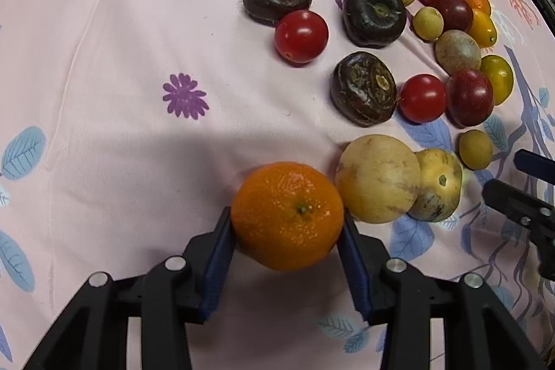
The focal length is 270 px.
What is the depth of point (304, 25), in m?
0.135
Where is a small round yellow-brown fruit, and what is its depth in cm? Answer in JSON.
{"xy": [475, 148], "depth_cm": 14.7}
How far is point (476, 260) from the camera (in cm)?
14.2
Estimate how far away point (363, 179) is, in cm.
10.9
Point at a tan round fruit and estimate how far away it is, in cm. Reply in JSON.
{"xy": [378, 172], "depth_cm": 10.7}
